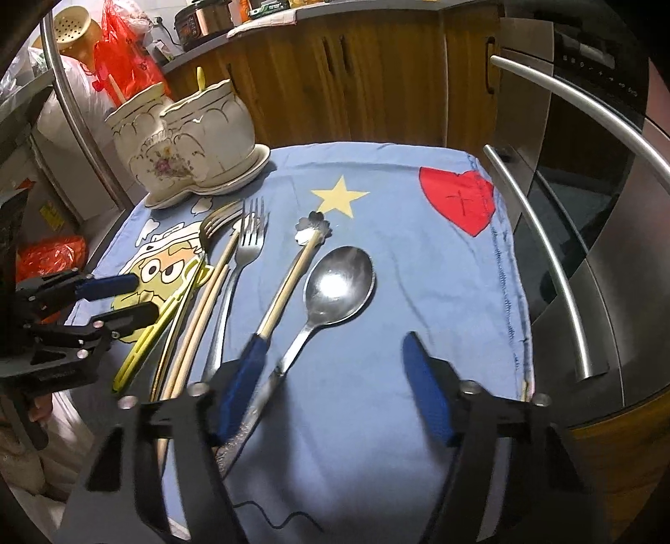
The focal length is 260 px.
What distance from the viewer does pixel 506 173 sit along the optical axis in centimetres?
37.5

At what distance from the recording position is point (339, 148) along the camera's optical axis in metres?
0.27

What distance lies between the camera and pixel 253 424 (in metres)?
0.12

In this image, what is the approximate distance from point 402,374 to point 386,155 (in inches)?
8.51

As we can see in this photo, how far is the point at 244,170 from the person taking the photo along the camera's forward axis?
24.3cm

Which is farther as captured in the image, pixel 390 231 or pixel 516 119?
pixel 516 119

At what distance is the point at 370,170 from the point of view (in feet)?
0.76

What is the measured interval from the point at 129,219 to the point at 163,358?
0.862ft

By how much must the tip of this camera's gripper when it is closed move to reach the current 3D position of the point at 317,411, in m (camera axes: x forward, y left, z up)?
(-0.013, 0.009, -0.032)

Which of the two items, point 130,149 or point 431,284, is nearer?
point 431,284

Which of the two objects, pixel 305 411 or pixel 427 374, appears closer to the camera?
pixel 427 374

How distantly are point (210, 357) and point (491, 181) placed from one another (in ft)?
0.93

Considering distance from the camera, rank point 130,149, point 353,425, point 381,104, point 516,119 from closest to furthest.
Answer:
point 353,425
point 130,149
point 516,119
point 381,104

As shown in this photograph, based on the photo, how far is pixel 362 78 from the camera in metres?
0.77

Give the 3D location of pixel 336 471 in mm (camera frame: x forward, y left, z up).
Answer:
(95, -2, -92)

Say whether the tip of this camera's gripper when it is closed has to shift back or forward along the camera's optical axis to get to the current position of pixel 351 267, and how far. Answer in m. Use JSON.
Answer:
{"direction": "forward", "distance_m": 0.026}

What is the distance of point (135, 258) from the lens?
0.23 metres

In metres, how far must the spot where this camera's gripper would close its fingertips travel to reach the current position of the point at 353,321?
0.02

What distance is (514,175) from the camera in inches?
15.92

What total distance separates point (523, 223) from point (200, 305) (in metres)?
0.54

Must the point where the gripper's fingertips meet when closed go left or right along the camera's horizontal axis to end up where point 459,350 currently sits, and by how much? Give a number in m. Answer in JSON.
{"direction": "right", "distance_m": 0.065}

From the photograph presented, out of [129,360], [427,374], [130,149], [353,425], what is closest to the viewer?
[427,374]

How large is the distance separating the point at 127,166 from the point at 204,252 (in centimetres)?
16.5

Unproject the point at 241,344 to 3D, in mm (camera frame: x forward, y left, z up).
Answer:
(148, 56, -43)

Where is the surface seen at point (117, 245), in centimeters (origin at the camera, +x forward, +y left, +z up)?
(25.7, 29.0, 3.9)

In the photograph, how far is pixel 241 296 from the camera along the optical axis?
0.17 m

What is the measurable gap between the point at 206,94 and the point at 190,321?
19.5 cm
